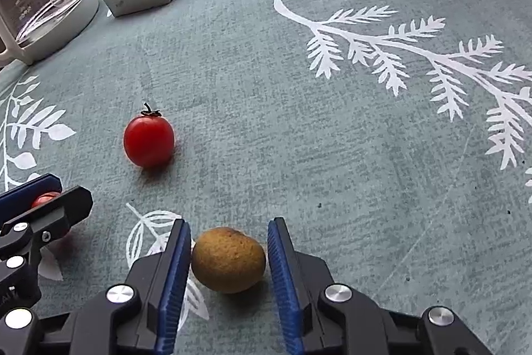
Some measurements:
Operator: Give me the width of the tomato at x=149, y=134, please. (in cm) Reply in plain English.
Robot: I'd say 3.0 centimeters.
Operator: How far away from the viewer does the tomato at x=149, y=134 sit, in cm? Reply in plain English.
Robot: It's roughly 18.0 centimeters from the lens.
